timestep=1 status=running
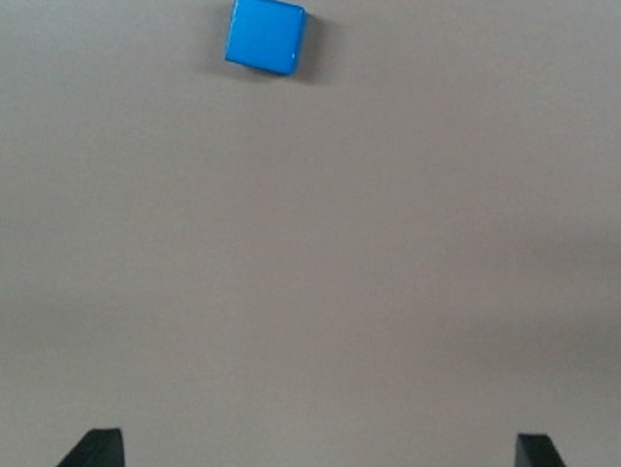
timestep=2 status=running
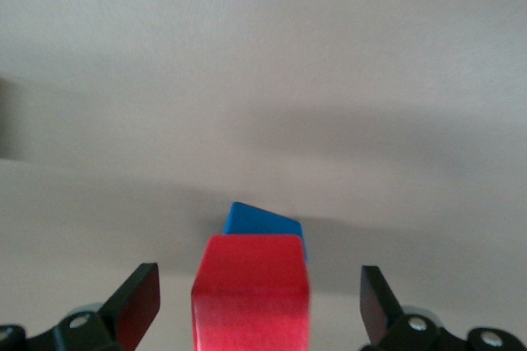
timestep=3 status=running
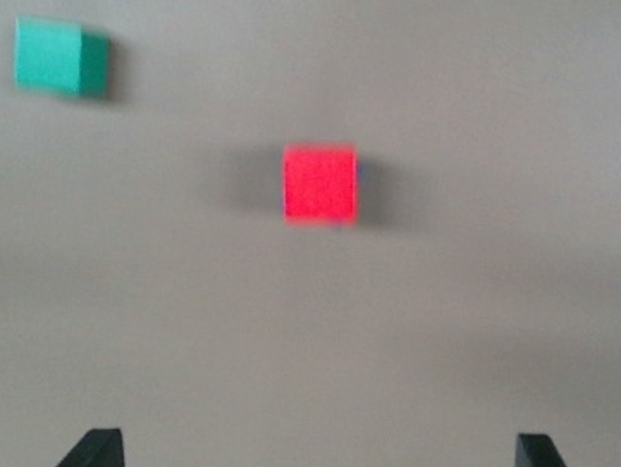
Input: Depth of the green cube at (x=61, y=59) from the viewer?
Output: 49.1 centimetres.
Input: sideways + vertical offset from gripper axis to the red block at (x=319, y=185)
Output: Left 2.5 centimetres / up 3.7 centimetres.
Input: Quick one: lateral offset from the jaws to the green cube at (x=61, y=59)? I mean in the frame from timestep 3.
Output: Left 21.5 centimetres.
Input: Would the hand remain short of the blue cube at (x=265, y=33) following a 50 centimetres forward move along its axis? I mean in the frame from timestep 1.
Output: No.
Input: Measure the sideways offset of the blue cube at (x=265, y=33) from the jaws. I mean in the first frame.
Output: Left 6.2 centimetres.
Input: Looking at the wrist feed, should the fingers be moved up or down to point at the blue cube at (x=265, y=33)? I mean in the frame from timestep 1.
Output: Up.
